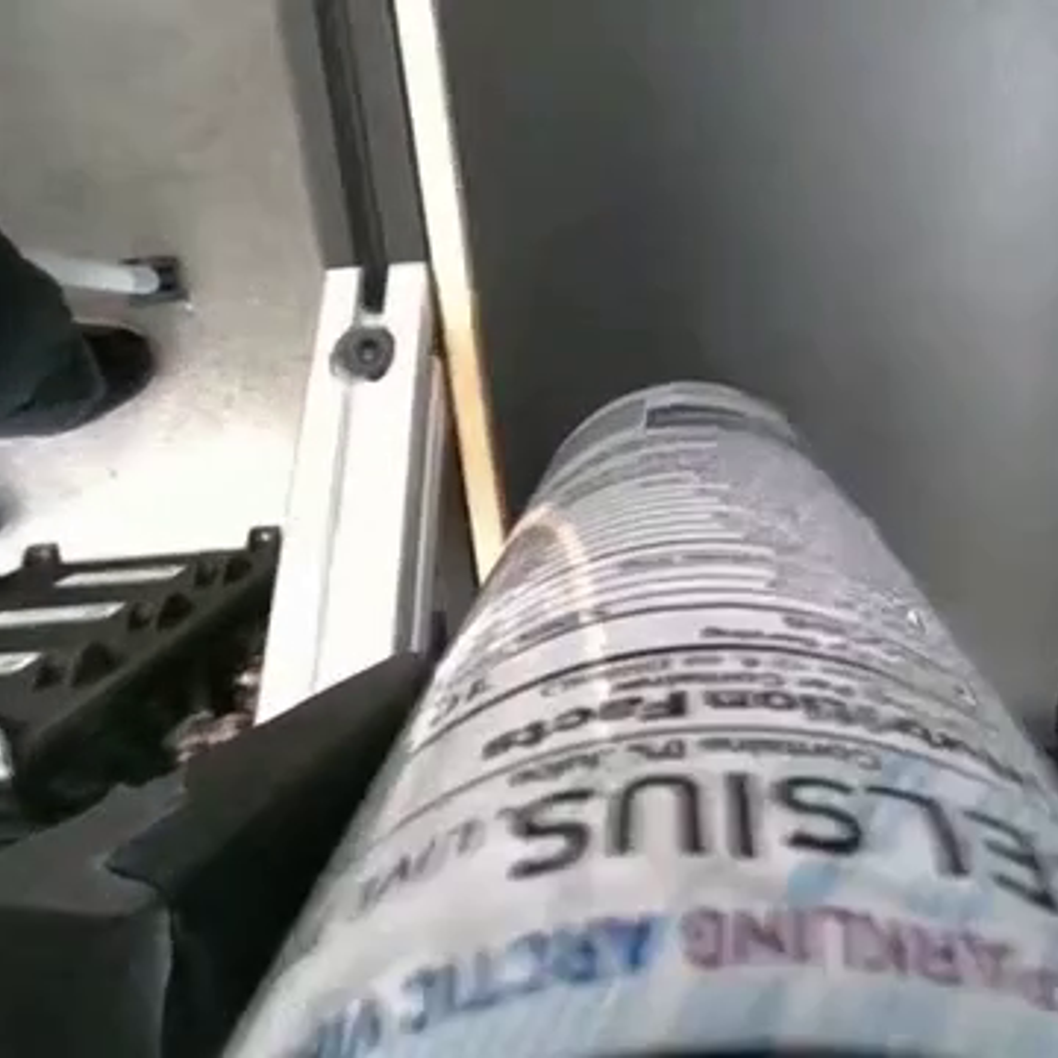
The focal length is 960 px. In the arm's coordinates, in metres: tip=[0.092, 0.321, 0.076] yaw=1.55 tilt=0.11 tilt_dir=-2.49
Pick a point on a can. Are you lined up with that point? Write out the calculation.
Can: pixel (727, 841)
Spot straight below the gripper: (746, 519)
Offset right in the image ≈ -0.004 m
Offset up in the image ≈ 0.019 m (measured in the arm's xy plane; from this camera angle, the point appears below the landing spot)
Image right, in the arm's axes = (cos(yaw), sin(yaw)) = (cos(1.55), sin(1.55)) = (0.021, 1.000)
Image up, in the arm's axes = (-sin(yaw), cos(yaw)) = (-1.000, 0.021)
Move = offset right × image right + offset up × image up = -0.004 × (0.021, 1.000) + 0.019 × (-1.000, 0.021) = (-0.019, -0.004) m
New position = tip + move = (0.092, 0.321) + (-0.019, -0.004) = (0.073, 0.317) m
Length of the move = √((-0.019)² + (-0.004)²) = 0.019 m
Lined up (within 0.02 m)? 0.019 < 0.02, so yes
